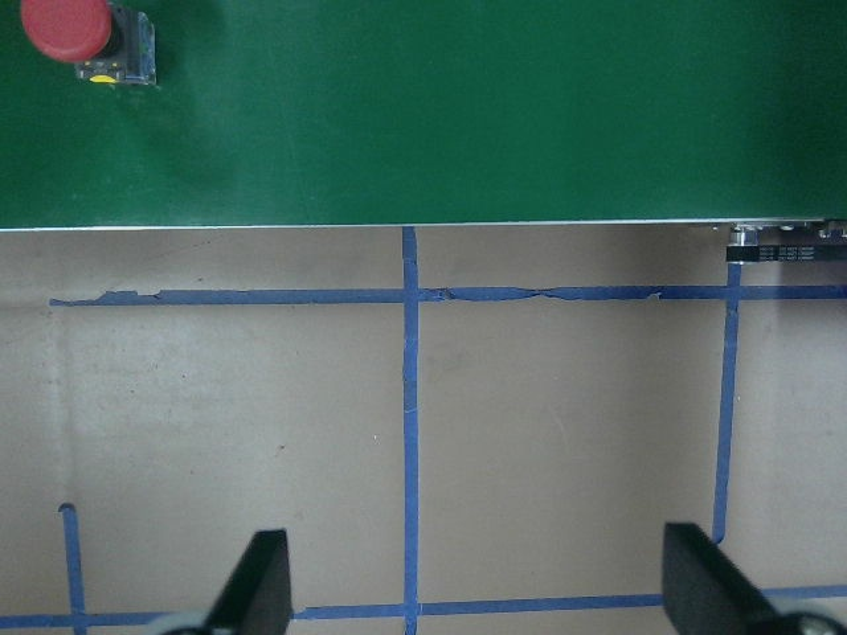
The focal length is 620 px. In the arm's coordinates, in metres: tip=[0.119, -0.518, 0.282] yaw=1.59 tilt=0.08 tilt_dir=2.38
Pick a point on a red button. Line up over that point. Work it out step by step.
Red button: pixel (69, 29)
Where the gripper would land: (421, 377)
Error right in the picture ≈ -0.166 m
Error up in the picture ≈ 0.188 m
Picture right, in the arm's axes = (cos(yaw), sin(yaw)) = (cos(1.59), sin(1.59)) = (-0.019, 1.000)
Picture up, in the arm's axes = (-sin(yaw), cos(yaw)) = (-1.000, -0.019)
Move = error right × picture right + error up × picture up = -0.166 × (-0.019, 1.000) + 0.188 × (-1.000, -0.019) = (-0.185, -0.170) m
New position = tip + move = (0.119, -0.518) + (-0.185, -0.170) = (-0.066, -0.688) m
Distance to move = √((-0.185)² + (-0.170)²) = 0.251 m
Lined up before moving (within 0.02 m)? 0.251 ≥ 0.02, so no
